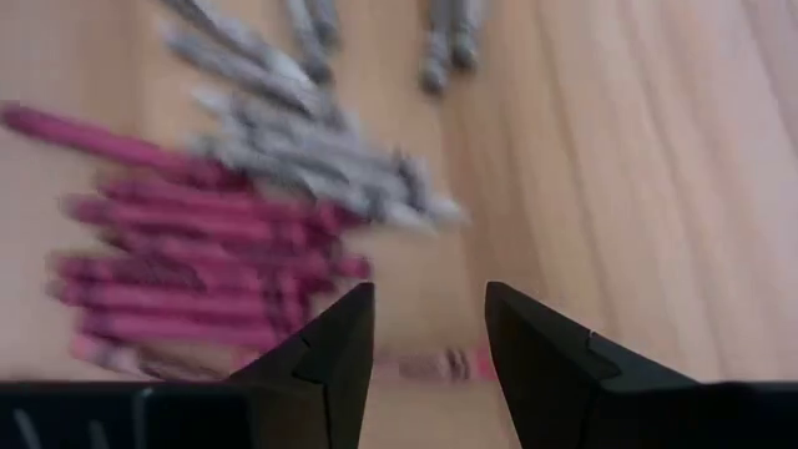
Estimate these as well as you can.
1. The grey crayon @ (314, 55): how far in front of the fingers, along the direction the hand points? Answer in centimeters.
Close to 7.0 centimeters.
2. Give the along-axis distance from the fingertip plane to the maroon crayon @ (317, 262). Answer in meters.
It's 0.028 meters.
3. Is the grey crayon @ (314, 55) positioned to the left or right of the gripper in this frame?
Left, that's it.
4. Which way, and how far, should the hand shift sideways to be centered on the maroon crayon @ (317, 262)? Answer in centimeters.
Best guess: 3.7 centimeters to the left.
